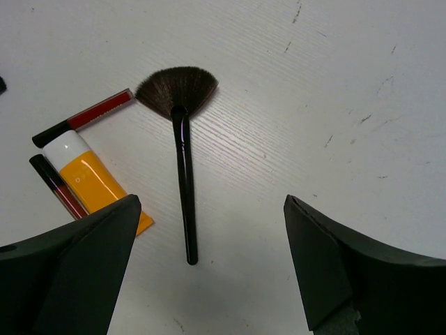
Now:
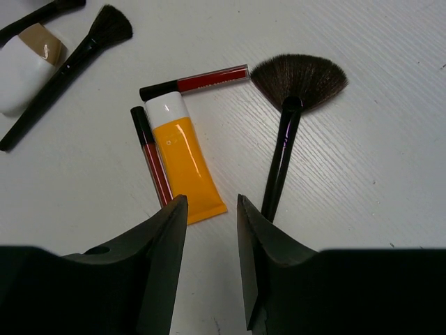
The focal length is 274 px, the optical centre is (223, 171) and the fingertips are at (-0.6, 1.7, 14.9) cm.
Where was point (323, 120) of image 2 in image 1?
[209, 117]
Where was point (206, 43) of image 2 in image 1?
[85, 78]
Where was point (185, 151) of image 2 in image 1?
[96, 183]
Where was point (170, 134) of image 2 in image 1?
[77, 171]
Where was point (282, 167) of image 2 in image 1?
[187, 167]
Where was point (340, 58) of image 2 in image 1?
[207, 61]
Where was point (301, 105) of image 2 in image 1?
[186, 110]
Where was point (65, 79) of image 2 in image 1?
out of view
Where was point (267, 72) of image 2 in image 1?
[149, 90]
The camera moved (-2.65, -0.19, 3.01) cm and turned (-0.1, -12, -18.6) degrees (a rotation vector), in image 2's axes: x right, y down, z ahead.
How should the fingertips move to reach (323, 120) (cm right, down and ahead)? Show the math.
In image 1: (209, 117)
Lens distortion: small
With the camera's turn undone = (209, 117) rotated by (0.1, 12, 18.6) degrees = (284, 123)
Parallax in x = 284 - 323 = -39 px
Pixels from centre = 284 - 223 = 61 px
Depth = (focal length × move right - pixels from centre × move ahead) / parallax = (274 × (-2.65) - 61 × 3.01) / (-39) = (-726.1 - 183.61) / (-39) = -909.71 / (-39) = 23.3 cm
Right of the camera = (x - centre x) × depth / focal length = (323 - 223) × 23.3 / 274 = 8.5 cm
Down from the camera = (y - centre y) × depth / focal length = (120 - 171) × 23.3 / 274 = -4.3 cm
Offset = (right, down, depth) - fingertips = (8.5, -4.3, 23.3) - (-0.6, 1.7, 14.9) = (9.1, -6.0, 8.4) cm
Is that point where the fingertips would close? no
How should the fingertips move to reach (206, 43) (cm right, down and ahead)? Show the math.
In image 1: (85, 78)
Lens distortion: small
With the camera's turn undone = (85, 78) rotated by (0.1, 12, 18.6) degrees = (183, 56)
Parallax in x = 183 - 206 = -23 px
Pixels from centre = 183 - 223 = -40 px
Depth = (focal length × move right - pixels from centre × move ahead) / parallax = (274 × (-2.65) - (-40) × 3.01) / (-23) = (-726.1 - (-120.4)) / (-23) = -605.7 / (-23) = 26.3 cm
Right of the camera = (x - centre x) × depth / focal length = (206 - 223) × 26.3 / 274 = -1.6 cm
Down from the camera = (y - centre y) × depth / focal length = (43 - 171) × 26.3 / 274 = -12.3 cm
Offset = (right, down, depth) - fingertips = (-1.6, -12.3, 26.3) - (-0.6, 1.7, 14.9) = (-1.0, -14.0, 11.4) cm
Is that point where the fingertips would close? no
